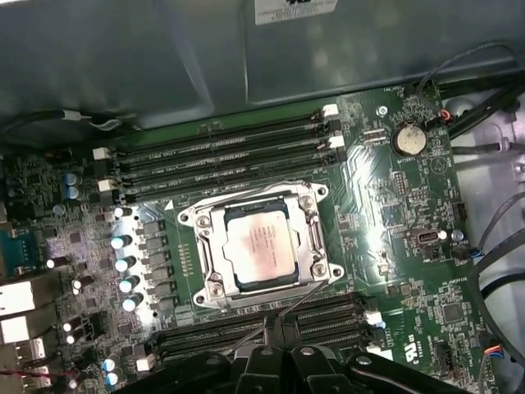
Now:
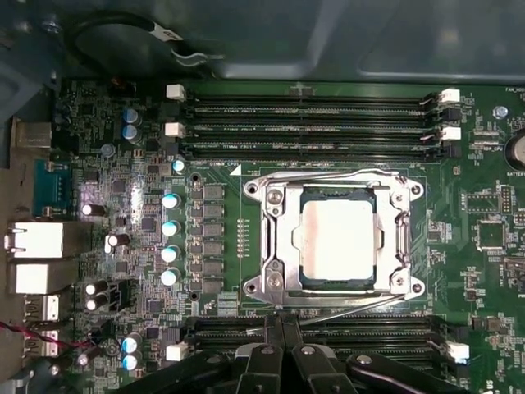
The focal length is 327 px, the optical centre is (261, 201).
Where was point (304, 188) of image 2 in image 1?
[226, 209]
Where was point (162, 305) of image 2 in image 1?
[131, 327]
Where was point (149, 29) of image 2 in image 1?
[62, 117]
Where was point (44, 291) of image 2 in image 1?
[27, 337]
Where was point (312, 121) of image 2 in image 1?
[223, 151]
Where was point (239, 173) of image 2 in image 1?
[171, 207]
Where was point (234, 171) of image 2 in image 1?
[167, 206]
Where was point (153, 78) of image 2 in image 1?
[84, 141]
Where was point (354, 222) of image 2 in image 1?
[272, 230]
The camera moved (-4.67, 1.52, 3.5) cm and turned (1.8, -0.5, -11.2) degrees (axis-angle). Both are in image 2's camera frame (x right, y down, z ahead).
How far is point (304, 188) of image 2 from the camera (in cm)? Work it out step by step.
Same point in image 1: (226, 209)
Lens distortion: small
Corrected for the turn = (226, 209) rotated by (-1.8, 0.5, 11.2) degrees = (227, 213)
Shift in x = 227 - 304 = -77 px
Pixels from centre = 227 - 261 = -34 px
Depth = (focal length × move right - pixels from centre × move ahead) / shift = (327 × (-4.67) - (-34) × 3.5) / (-77) = (-1527.09 - (-119)) / (-77) = -1408.09 / (-77) = 18.3 cm
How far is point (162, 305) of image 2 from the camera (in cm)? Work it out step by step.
Same point in image 1: (131, 327)
Lens distortion: small
Corrected for the turn = (131, 327) rotated by (-1.8, 0.5, 11.2) degrees = (110, 311)
Shift in x = 110 - 162 = -52 px
Pixels from centre = 110 - 261 = -151 px
Depth = (focal length × move right - pixels from centre × move ahead) / shift = (327 × (-4.67) - (-151) × 3.5) / (-52) = (-1527.09 - (-528.5)) / (-52) = -998.59 / (-52) = 19.2 cm
